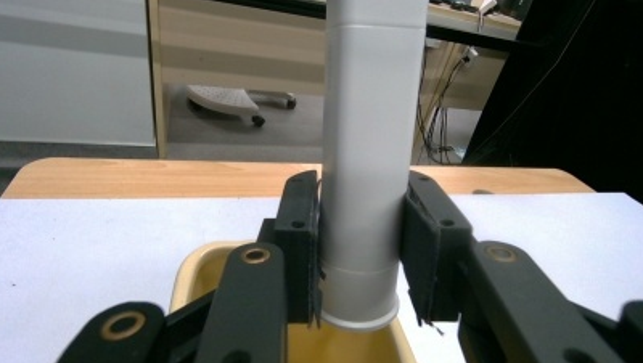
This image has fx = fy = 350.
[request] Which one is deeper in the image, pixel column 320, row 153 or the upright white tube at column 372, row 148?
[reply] pixel column 320, row 153
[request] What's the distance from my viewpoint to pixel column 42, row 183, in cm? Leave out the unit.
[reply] 32.9
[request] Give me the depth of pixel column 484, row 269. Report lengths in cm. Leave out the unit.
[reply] 6.5
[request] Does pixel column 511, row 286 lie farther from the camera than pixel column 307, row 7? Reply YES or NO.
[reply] NO
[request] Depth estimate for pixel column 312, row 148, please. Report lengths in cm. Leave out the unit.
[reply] 168.5
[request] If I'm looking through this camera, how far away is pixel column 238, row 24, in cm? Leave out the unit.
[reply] 119.8
